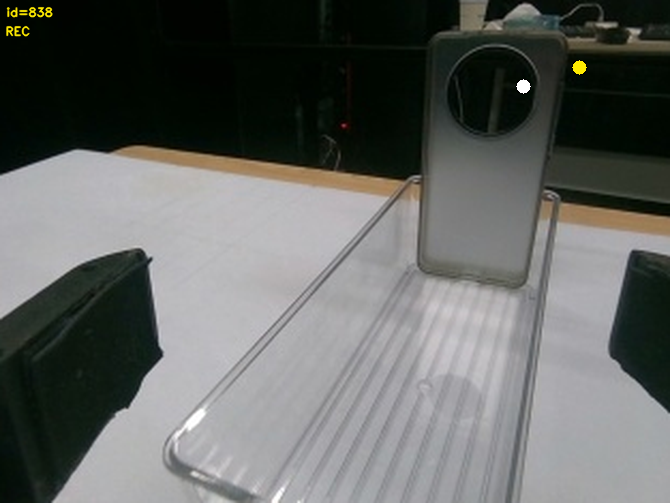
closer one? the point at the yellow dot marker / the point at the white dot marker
the point at the yellow dot marker
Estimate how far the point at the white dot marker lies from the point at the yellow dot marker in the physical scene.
66.1 centimeters
